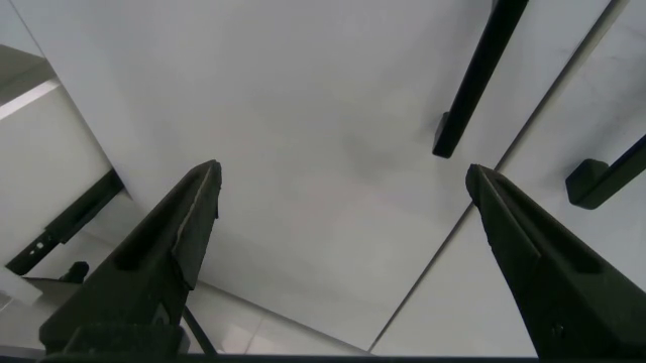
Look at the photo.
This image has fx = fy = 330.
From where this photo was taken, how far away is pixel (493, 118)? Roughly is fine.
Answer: 193 millimetres
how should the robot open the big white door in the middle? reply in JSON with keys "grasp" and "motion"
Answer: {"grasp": "close the fingers around the black bar handle", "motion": "pull gently outward and follow the door's swing"}
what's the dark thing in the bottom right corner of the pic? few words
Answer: a black gripper finger
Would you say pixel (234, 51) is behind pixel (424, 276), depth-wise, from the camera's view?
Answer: no
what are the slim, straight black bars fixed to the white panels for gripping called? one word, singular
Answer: handle
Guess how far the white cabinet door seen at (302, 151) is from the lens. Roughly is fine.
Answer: 275 millimetres
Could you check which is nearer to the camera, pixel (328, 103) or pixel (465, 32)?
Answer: pixel (465, 32)
